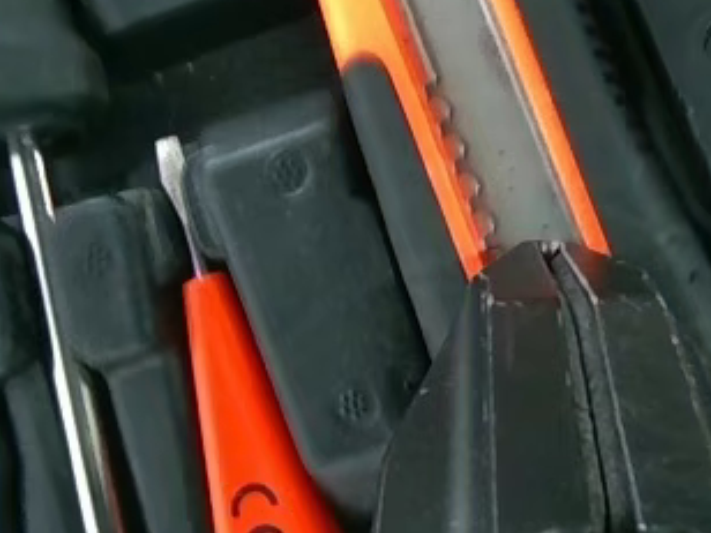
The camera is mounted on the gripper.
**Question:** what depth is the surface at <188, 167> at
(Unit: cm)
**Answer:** Looks like 11.9 centimeters.

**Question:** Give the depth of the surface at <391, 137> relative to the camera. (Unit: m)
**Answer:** It's about 0.108 meters away.

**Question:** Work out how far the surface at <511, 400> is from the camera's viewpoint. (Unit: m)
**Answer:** Roughly 0.065 meters.

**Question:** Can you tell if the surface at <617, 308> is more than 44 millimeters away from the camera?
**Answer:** yes

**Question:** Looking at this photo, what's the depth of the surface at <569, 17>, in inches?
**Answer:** The depth is 4.0 inches.

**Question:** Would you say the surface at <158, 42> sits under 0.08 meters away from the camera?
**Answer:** no

